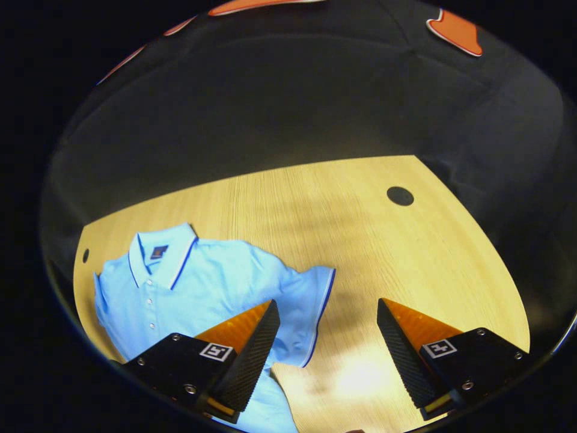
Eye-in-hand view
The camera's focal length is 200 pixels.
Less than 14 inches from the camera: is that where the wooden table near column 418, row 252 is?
Yes.

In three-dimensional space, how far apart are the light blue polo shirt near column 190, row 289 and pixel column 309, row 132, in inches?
Around 13.5 inches.

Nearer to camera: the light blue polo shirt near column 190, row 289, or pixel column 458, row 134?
The light blue polo shirt near column 190, row 289.

